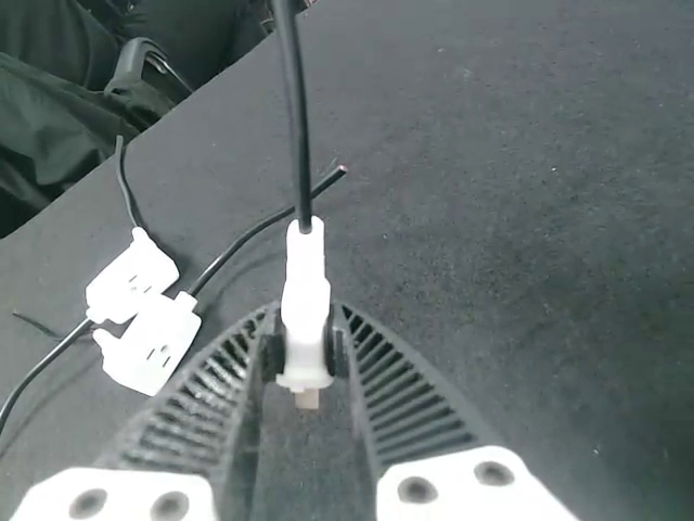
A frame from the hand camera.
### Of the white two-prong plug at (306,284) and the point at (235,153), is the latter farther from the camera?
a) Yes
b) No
a

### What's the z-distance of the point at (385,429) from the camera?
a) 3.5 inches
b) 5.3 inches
a

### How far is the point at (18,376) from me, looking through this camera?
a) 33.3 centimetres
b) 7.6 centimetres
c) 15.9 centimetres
a

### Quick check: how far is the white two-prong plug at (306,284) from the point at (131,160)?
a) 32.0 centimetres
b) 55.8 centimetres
a

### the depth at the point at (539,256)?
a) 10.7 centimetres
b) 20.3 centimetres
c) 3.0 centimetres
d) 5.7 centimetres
b

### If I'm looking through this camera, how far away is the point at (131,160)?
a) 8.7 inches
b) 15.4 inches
b

